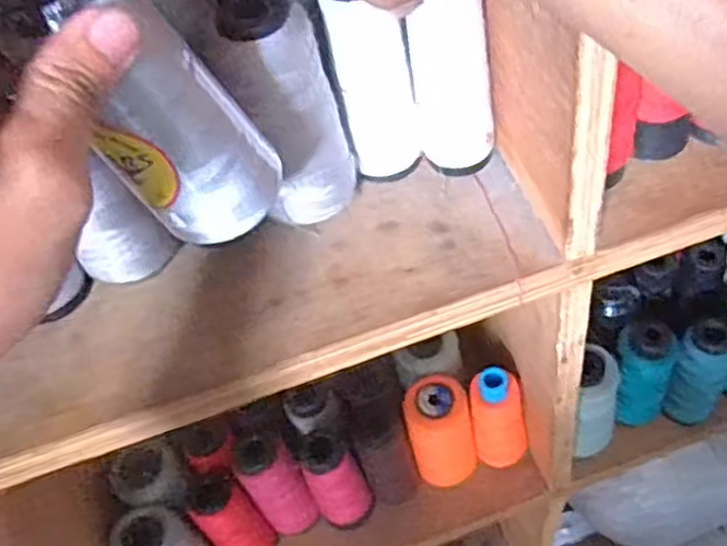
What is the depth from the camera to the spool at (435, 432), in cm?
60.3
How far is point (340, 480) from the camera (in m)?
0.57
